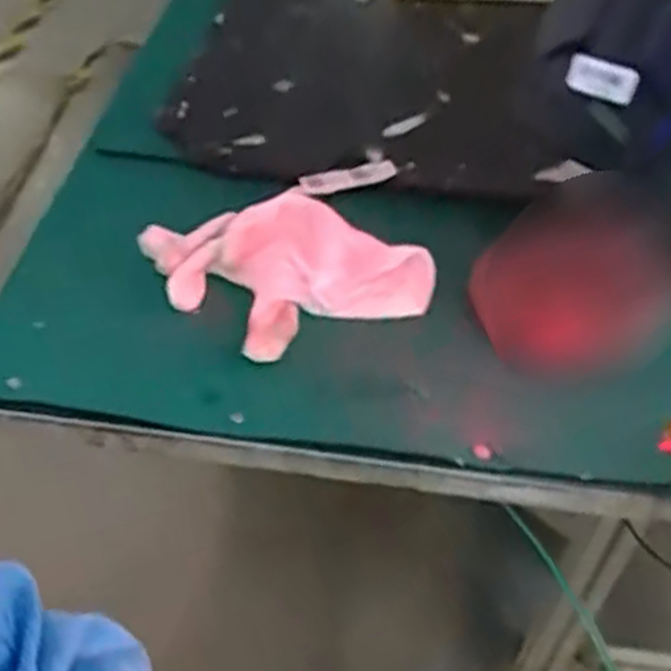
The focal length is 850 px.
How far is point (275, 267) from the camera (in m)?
0.49
